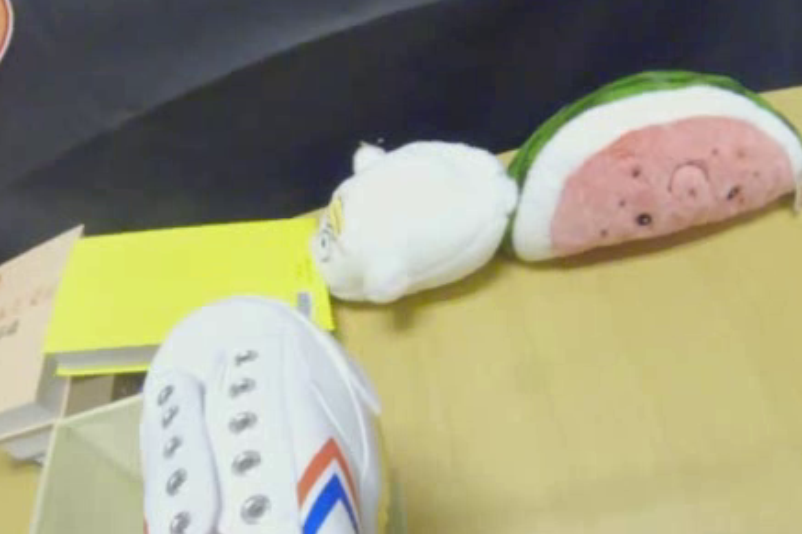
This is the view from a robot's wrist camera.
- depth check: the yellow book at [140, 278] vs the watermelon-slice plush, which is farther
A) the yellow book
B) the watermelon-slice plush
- A)
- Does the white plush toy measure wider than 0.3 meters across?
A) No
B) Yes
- A)
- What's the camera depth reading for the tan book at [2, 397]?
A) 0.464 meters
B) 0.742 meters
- A)
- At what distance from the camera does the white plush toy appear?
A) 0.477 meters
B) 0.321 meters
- A)
